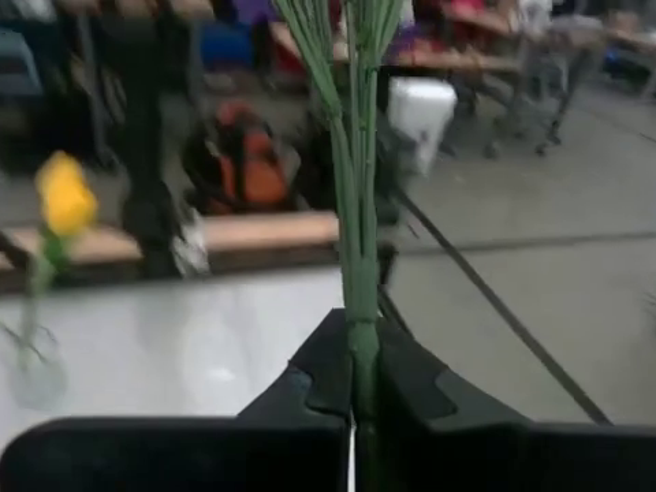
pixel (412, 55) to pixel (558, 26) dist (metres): 1.2
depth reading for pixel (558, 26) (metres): 3.4
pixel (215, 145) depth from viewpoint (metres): 2.2
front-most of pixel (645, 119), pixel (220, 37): pixel (220, 37)
